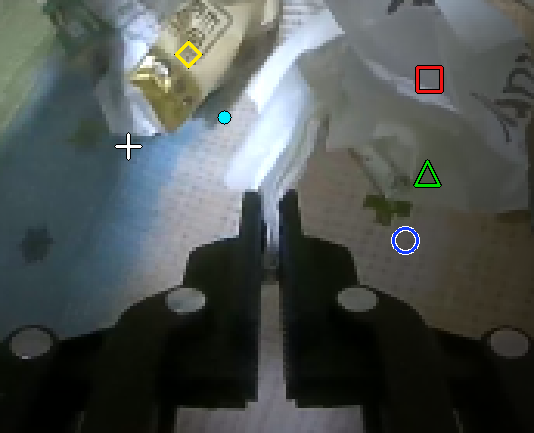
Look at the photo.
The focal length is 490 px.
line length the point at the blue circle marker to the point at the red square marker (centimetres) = 7.1
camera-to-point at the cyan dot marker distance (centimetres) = 20.3
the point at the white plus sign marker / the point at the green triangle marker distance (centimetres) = 13.2
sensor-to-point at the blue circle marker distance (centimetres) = 16.5
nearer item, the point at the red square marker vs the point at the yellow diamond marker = point at the red square marker
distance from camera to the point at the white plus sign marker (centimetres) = 21.4
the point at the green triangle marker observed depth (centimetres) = 14.7
